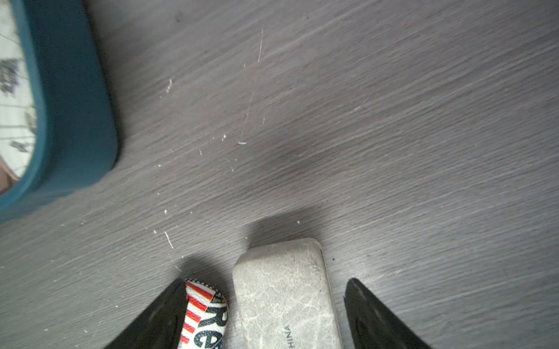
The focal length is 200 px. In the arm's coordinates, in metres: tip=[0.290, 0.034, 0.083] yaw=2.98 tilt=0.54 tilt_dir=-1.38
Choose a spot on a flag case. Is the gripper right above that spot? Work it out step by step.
Flag case: pixel (205, 311)
Spot straight below the gripper: (282, 257)
Error right in the image ≈ -0.060 m
Error up in the image ≈ -0.045 m
Image right, in the arm's axes = (cos(yaw), sin(yaw)) = (cos(2.98), sin(2.98)) = (-0.987, 0.161)
Image up, in the arm's axes = (-sin(yaw), cos(yaw)) = (-0.161, -0.987)
Move = error right × image right + error up × image up = -0.060 × (-0.987, 0.161) + (-0.045) × (-0.161, -0.987) = (0.066, 0.035) m
Target = tip + move = (0.290, 0.034) + (0.066, 0.035) = (0.356, 0.069) m
Length of the move = √(0.066² + 0.035²) = 0.075 m
Lined up (within 0.02 m)? 0.075 ≥ 0.02, so no
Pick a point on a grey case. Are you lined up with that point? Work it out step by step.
Grey case: pixel (284, 302)
Spot straight below the gripper: (282, 257)
Error right in the image ≈ 0.002 m
Error up in the image ≈ -0.029 m
Image right, in the arm's axes = (cos(yaw), sin(yaw)) = (cos(2.98), sin(2.98)) = (-0.987, 0.161)
Image up, in the arm's axes = (-sin(yaw), cos(yaw)) = (-0.161, -0.987)
Move = error right × image right + error up × image up = 0.002 × (-0.987, 0.161) + (-0.029) × (-0.161, -0.987) = (0.003, 0.029) m
Target = tip + move = (0.290, 0.034) + (0.003, 0.029) = (0.293, 0.063) m
Length of the move = √(0.003² + 0.029²) = 0.029 m
Lined up (within 0.02 m)? 0.029 ≥ 0.02, so no
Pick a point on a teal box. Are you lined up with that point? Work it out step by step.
Teal box: pixel (76, 120)
Spot straight below the gripper: (282, 257)
Error right in the image ≈ -0.147 m
Error up in the image ≈ 0.088 m
Image right, in the arm's axes = (cos(yaw), sin(yaw)) = (cos(2.98), sin(2.98)) = (-0.987, 0.161)
Image up, in the arm's axes = (-sin(yaw), cos(yaw)) = (-0.161, -0.987)
Move = error right × image right + error up × image up = -0.147 × (-0.987, 0.161) + 0.088 × (-0.161, -0.987) = (0.131, -0.111) m
Target = tip + move = (0.290, 0.034) + (0.131, -0.111) = (0.421, -0.077) m
Length of the move = √(0.131² + (-0.111)²) = 0.172 m
Lined up (within 0.02 m)? 0.172 ≥ 0.02, so no
